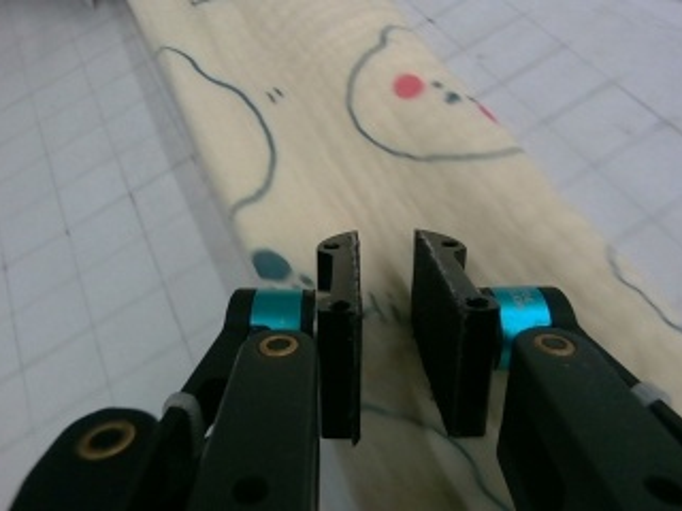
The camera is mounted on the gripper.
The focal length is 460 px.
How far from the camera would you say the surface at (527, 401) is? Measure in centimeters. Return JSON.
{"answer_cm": 6}
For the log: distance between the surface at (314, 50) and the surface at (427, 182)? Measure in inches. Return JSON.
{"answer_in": 3}
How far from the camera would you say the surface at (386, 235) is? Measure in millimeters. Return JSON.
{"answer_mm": 103}
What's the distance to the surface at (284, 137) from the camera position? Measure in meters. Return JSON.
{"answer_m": 0.13}
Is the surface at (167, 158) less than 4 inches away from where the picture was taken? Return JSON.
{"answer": false}
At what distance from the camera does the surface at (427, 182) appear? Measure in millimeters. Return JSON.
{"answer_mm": 103}
